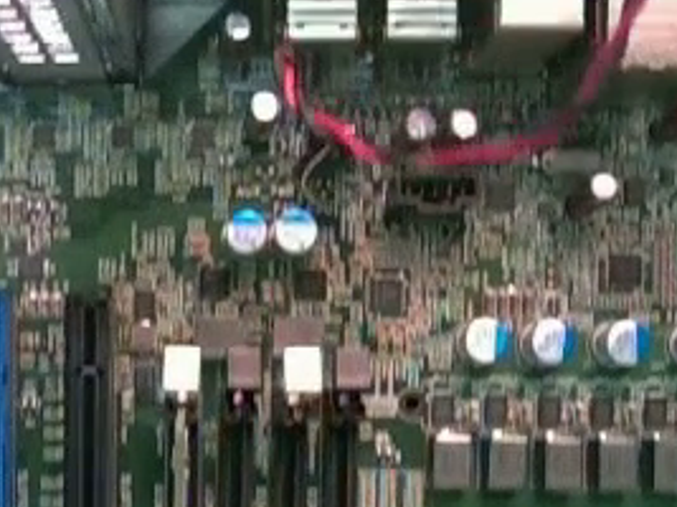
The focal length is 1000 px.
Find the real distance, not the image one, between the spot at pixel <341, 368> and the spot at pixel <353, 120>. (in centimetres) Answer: 5.3 centimeters
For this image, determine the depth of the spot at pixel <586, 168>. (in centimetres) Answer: 20.9 centimeters
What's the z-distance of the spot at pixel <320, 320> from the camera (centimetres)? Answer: 19.7 centimeters
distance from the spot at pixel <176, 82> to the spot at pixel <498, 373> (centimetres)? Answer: 8.7 centimeters
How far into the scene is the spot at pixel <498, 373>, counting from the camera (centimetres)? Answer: 20.6 centimeters
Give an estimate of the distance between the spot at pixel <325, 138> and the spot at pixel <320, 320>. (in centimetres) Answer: 3.6 centimeters
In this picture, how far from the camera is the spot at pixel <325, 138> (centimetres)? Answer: 20.2 centimeters
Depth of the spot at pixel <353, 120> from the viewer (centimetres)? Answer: 20.7 centimeters
